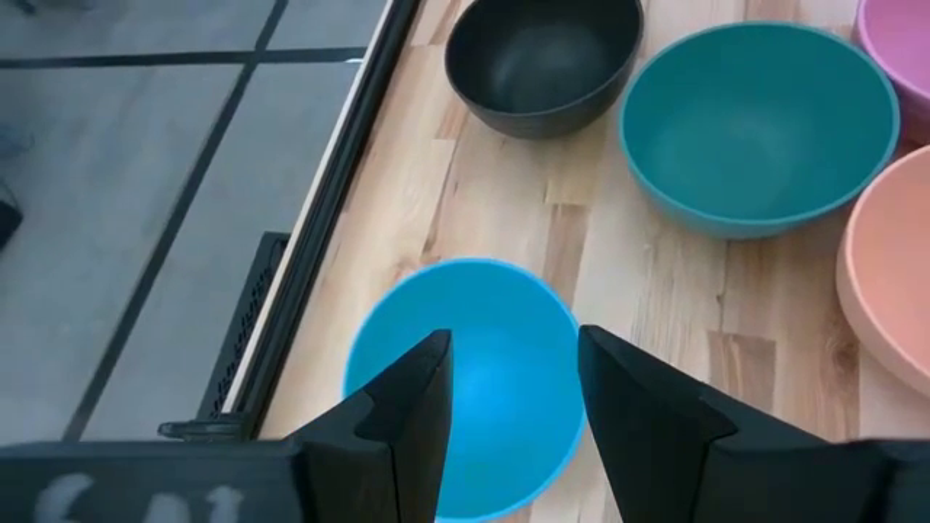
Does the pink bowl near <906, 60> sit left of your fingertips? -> nope
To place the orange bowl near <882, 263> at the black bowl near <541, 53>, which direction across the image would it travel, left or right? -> left
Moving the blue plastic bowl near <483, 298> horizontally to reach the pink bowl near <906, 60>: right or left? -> right
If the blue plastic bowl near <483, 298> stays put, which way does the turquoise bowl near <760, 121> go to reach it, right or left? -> left
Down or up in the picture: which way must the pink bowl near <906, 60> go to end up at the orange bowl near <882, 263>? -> down
